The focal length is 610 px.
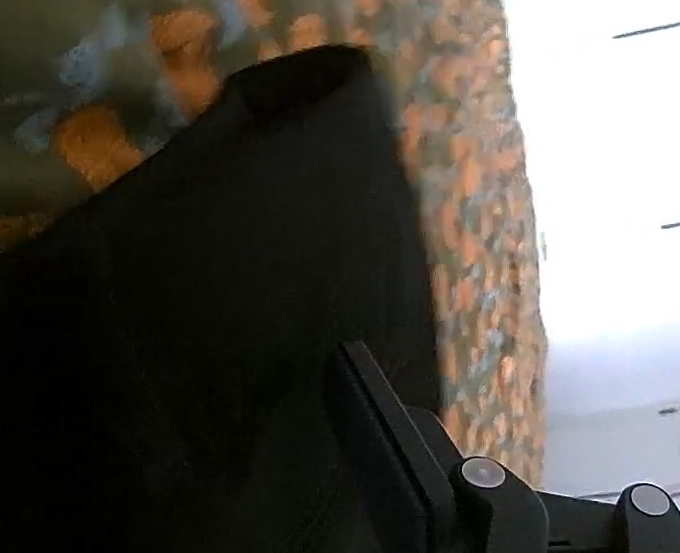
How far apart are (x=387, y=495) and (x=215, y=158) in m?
0.074

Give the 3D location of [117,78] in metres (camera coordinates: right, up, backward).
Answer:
(-0.043, 0.039, -0.112)

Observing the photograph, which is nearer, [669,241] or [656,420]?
[669,241]

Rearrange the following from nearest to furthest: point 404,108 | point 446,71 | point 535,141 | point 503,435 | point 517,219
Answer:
point 404,108, point 446,71, point 503,435, point 517,219, point 535,141

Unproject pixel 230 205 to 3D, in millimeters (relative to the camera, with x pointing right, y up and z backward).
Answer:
(-22, 14, -123)

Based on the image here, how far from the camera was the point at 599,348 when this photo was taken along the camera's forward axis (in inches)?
122.94

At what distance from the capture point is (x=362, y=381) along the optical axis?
107 mm

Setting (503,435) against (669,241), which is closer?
(503,435)

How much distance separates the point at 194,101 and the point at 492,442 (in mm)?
611

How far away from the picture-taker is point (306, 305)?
0.460 feet

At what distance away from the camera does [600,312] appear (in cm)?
268.0

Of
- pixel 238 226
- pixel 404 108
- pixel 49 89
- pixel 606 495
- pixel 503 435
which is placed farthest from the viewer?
pixel 606 495

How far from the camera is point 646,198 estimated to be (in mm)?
2376

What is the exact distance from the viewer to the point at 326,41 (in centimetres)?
26.7

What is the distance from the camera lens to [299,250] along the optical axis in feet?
0.460

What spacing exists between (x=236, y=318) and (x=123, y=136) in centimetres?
4.4

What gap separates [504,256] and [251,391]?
826 millimetres

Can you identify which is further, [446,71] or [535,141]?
[535,141]

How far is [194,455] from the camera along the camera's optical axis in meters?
0.109

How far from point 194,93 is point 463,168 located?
510 millimetres

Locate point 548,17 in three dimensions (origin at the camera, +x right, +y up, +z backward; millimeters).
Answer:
(868, 942, -2166)

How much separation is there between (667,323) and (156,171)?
3348 millimetres

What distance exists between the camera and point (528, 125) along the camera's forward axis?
2.385 m
